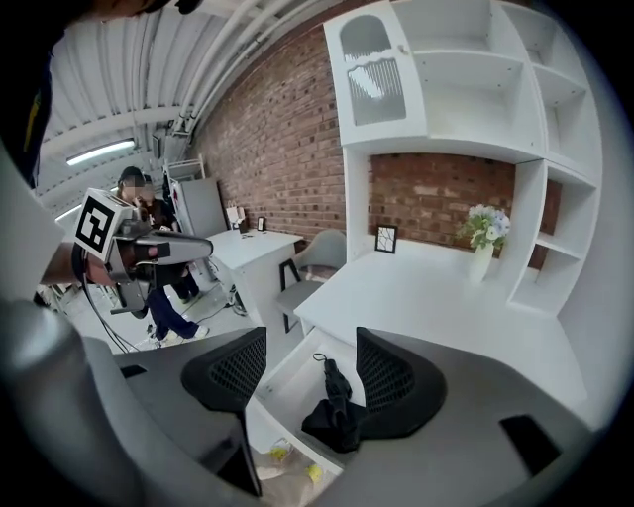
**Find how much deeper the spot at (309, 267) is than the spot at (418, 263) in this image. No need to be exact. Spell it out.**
Twenty-eight inches

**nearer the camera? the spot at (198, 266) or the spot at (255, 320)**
The spot at (255, 320)

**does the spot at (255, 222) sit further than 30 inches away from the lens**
Yes

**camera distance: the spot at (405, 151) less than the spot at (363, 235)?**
Yes

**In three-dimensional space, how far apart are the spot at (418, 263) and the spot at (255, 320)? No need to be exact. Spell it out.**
Forty-nine inches

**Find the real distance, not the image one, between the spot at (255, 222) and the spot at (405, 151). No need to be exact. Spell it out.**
Sixty inches

